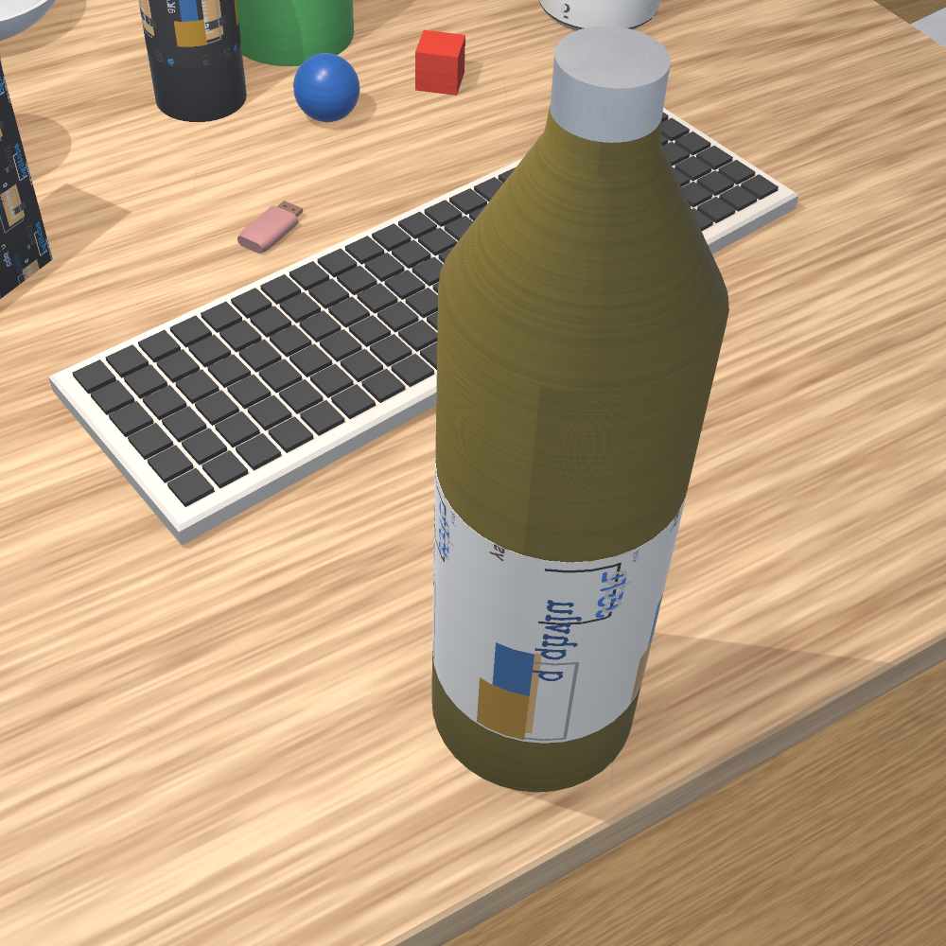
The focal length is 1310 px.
1. If I drew a straight line from the bottle at (568, 425) to the plug at (270, 227), how long would it be (centimetres)? Reply in plain English.
Around 43.8cm.
2. Report the depth value at the plug at (270, 227). I need it in centimetres. Reply in plain English.
Estimated at 76.8cm.
3. From this vantage point, how far off is the bottle at (568, 425) (centimetres)? Reply in plain English.
Looks like 37.7cm.
4. is the cube at (440, 62) closer than 55cm to the camera
Return a boolean.
False
5. Need depth of the ball at (326, 87) from the camera. I need it in centimetres. Reply in plain English.
Approximately 82.4cm.
